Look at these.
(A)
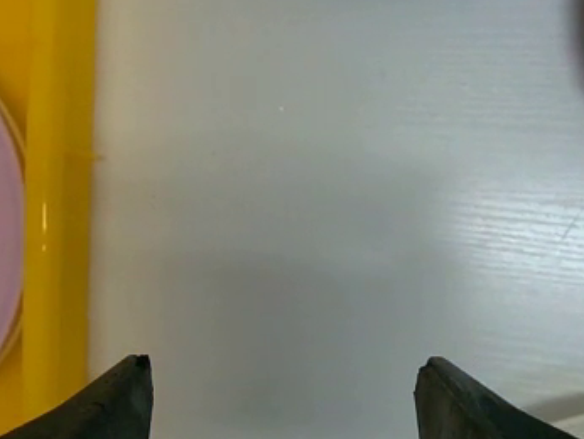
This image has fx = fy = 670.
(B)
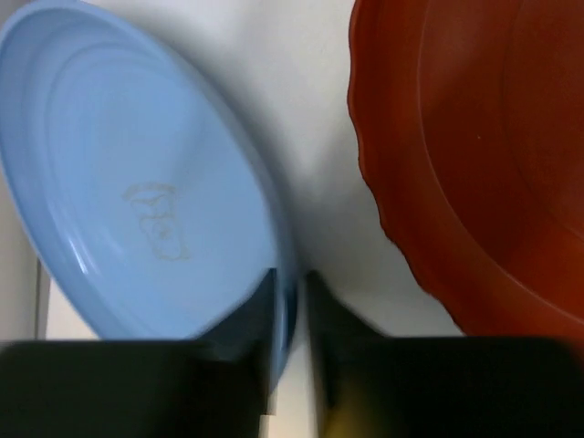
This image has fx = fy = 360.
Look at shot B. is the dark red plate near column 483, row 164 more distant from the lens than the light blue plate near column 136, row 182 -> no
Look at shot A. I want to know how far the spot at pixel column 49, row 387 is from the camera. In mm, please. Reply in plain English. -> Close to 279 mm.
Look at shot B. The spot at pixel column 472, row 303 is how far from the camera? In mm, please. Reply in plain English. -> 105 mm from the camera.
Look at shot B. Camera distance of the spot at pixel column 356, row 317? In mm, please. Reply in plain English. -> The spot at pixel column 356, row 317 sits about 93 mm away.
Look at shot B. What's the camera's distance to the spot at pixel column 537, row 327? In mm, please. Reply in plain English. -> About 102 mm from the camera.
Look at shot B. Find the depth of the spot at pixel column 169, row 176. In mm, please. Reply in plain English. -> About 159 mm.
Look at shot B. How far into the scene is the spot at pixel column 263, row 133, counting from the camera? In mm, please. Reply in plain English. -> 132 mm or so.
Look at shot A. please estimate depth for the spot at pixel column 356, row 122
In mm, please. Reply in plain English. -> Around 310 mm.
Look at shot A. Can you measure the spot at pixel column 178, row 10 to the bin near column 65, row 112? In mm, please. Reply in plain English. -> About 79 mm, straight-line.
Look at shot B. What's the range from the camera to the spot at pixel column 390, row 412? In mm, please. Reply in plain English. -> Around 37 mm.
